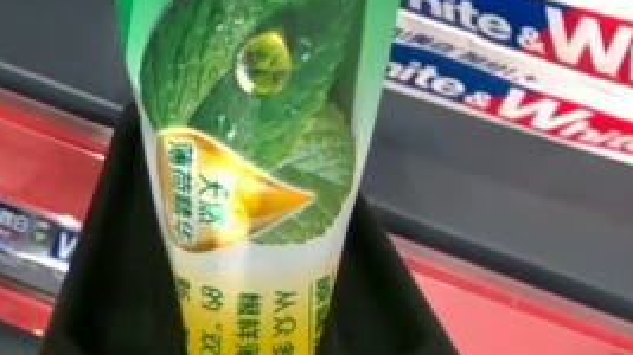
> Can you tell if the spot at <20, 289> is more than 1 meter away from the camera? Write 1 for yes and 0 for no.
0
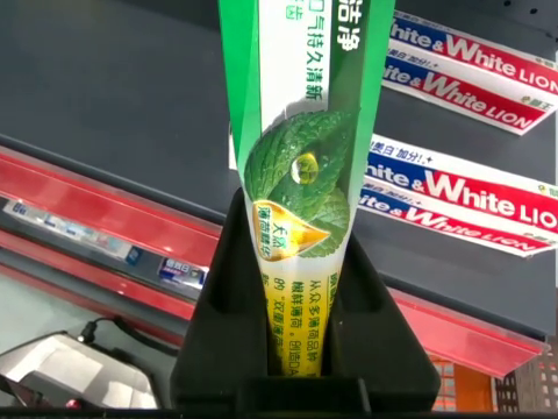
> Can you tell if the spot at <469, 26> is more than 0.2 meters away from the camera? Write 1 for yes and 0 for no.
1
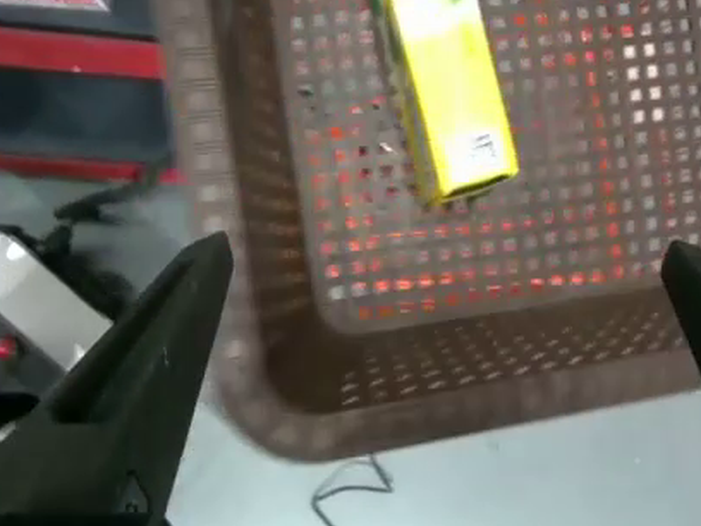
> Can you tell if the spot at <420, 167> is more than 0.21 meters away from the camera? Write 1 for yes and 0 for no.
1
